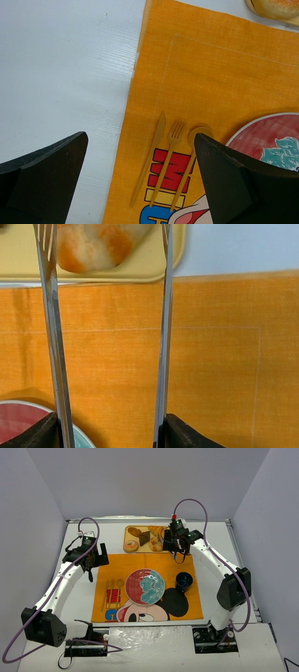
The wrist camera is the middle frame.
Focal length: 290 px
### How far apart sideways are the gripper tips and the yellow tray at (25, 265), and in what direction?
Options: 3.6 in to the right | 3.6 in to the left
3.6 in to the left

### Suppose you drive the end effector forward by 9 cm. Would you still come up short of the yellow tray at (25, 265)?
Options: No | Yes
Yes

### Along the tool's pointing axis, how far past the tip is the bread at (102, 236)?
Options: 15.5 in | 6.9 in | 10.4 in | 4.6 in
6.9 in

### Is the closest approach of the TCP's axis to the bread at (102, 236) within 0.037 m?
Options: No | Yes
Yes

